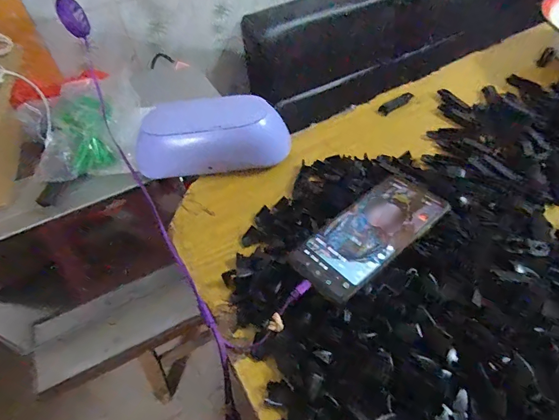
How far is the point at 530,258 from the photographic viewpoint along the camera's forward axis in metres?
0.34

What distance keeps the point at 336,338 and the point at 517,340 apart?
0.14 metres

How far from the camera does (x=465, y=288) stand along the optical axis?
0.33m

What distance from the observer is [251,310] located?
14.21 inches

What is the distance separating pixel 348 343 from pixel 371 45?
3.029 feet

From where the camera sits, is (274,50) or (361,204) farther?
(274,50)

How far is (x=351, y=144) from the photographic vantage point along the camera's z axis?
0.52 metres

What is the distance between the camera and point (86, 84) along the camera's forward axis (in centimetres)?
61.2

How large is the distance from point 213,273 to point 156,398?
2.516 ft

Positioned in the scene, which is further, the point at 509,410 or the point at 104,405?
the point at 104,405

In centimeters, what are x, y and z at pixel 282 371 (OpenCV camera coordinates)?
(0.3, 14.1, 32.1)

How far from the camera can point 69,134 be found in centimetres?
50.4

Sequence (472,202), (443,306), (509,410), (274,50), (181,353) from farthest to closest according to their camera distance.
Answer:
(181,353)
(274,50)
(472,202)
(443,306)
(509,410)

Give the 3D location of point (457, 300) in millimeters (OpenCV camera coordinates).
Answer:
(155, 79, 320)

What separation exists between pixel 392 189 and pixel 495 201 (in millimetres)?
116

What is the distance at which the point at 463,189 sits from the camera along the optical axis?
42.5 centimetres

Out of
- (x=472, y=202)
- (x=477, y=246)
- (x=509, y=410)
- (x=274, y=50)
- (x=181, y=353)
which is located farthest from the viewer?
(x=181, y=353)

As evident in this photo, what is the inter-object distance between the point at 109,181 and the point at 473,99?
55.2 cm

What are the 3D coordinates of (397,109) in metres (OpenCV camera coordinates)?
(0.182, -0.156, 0.564)

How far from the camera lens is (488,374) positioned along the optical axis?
0.935ft

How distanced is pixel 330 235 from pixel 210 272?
13.5 centimetres

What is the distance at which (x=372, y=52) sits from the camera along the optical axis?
1.02m

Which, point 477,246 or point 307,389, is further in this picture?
point 477,246
